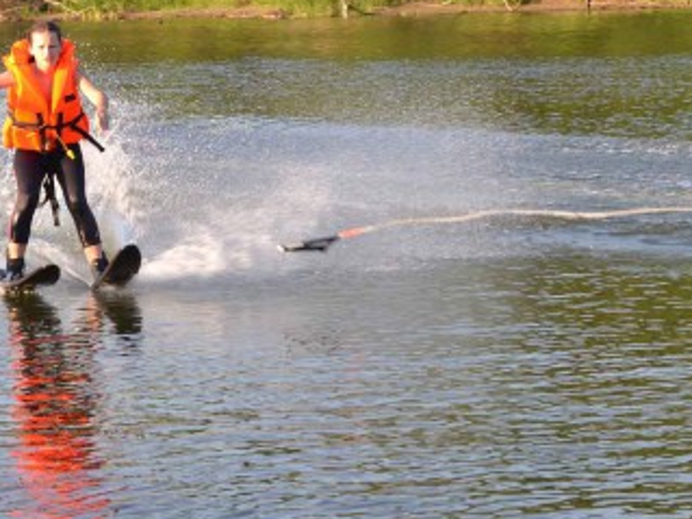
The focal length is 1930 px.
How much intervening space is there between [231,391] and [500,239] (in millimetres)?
4689

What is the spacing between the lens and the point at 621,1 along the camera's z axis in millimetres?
44064

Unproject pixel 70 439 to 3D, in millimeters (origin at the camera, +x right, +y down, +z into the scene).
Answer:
(-1235, 809, 8612)

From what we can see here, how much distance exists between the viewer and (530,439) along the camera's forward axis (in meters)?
8.31

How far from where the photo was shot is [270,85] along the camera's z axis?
26775mm

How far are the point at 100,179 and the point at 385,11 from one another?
30237 mm

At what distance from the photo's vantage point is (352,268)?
12828 mm

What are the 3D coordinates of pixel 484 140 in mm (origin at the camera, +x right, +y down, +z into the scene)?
(1366, -1177, 19120)

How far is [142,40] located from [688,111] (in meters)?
21.4

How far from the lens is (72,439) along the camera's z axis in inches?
339

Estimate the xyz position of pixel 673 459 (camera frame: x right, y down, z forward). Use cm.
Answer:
(133, 81, 797)

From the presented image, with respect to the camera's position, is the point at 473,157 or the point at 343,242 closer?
the point at 343,242

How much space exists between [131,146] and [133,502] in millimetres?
12750

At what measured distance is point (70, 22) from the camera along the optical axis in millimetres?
50138

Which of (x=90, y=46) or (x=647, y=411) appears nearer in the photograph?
(x=647, y=411)

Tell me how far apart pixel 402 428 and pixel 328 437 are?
0.34m

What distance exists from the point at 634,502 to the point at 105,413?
285cm

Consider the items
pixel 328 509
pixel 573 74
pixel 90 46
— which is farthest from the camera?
pixel 90 46

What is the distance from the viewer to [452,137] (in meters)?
19.5

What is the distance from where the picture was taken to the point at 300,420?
882cm

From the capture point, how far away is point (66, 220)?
1536 centimetres

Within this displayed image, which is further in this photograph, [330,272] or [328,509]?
[330,272]

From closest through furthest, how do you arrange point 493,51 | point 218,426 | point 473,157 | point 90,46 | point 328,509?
point 328,509 < point 218,426 < point 473,157 < point 493,51 < point 90,46
